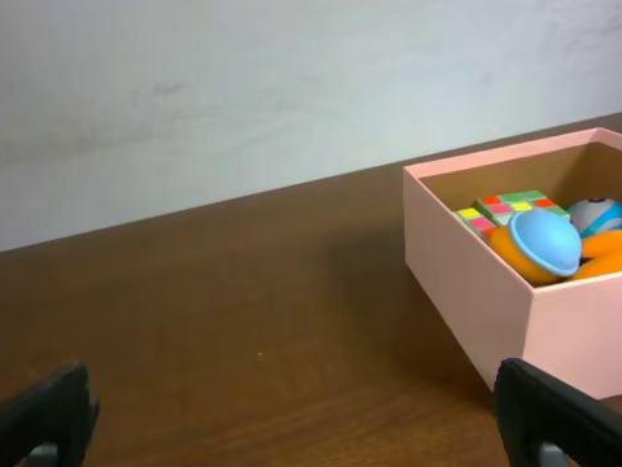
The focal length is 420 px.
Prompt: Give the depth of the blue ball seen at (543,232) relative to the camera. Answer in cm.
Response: 28.4 cm.

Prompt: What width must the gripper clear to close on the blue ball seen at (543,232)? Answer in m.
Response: 0.051 m.

